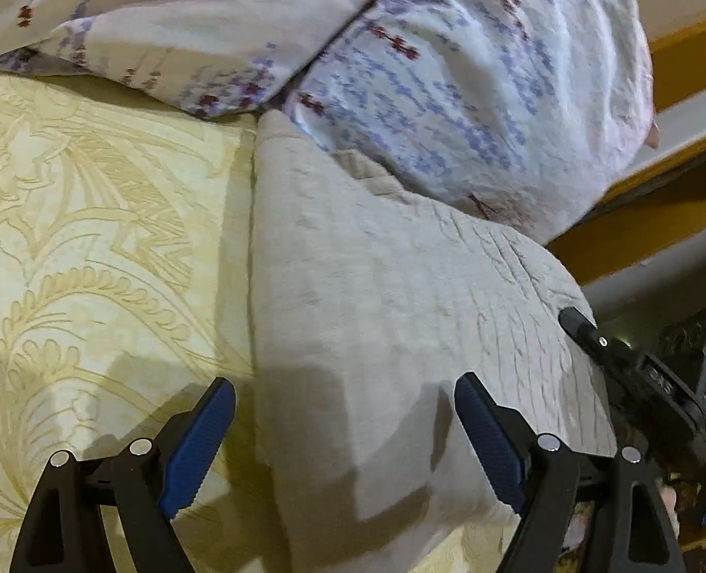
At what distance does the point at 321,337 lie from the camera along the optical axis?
0.380ft

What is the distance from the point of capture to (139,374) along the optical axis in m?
0.09

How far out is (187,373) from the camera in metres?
0.11

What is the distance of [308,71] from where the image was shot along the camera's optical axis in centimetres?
16.7

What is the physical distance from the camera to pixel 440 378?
125 millimetres

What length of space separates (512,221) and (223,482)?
12.25 inches

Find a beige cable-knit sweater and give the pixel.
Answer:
[390,320]

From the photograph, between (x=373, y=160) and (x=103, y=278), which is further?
(x=373, y=160)

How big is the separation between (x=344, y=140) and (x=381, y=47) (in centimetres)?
6.5

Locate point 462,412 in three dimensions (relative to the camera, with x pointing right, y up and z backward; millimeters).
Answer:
(40, -45, -105)

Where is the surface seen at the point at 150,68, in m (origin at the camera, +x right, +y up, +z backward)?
(-0.100, 0.110, -0.108)

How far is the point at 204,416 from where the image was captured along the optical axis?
0.08 metres

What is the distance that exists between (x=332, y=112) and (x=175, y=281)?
0.13 meters

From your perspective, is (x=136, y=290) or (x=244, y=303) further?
(x=244, y=303)

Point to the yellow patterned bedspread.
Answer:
(62,247)

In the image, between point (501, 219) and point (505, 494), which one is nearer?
point (505, 494)

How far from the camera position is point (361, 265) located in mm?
139

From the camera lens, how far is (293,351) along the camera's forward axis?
113mm
